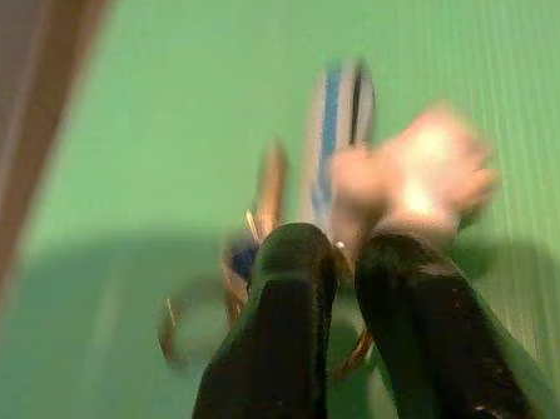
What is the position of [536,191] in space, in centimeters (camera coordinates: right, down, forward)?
(6.1, -0.4, 11.6)

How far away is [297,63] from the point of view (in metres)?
0.157

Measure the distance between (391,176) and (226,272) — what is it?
0.153ft

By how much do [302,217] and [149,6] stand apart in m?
0.119

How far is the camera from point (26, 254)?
0.508ft

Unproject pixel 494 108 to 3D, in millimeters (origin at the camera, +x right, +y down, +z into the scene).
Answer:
(56, -27, 129)

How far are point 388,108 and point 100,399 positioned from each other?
0.342 feet

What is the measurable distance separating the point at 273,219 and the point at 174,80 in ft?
0.234

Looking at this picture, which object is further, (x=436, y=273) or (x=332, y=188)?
(x=332, y=188)

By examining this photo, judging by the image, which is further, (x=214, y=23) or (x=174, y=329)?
(x=214, y=23)

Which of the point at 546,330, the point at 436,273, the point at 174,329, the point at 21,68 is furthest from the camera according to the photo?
the point at 21,68

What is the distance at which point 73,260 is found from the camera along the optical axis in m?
0.147

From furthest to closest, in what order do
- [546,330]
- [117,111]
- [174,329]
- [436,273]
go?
[117,111] > [174,329] > [546,330] > [436,273]

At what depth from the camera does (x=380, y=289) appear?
88mm

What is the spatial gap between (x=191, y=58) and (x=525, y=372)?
14.6 cm

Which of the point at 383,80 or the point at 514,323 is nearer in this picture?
the point at 514,323

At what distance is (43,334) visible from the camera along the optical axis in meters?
0.138

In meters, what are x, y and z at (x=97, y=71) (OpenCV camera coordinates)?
(-0.066, -0.050, 0.187)

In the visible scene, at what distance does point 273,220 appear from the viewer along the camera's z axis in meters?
0.127

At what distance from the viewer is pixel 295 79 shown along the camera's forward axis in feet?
0.504

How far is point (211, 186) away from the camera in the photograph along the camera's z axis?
14.3 centimetres

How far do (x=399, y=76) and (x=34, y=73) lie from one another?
896 millimetres

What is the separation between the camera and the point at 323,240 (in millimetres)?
100
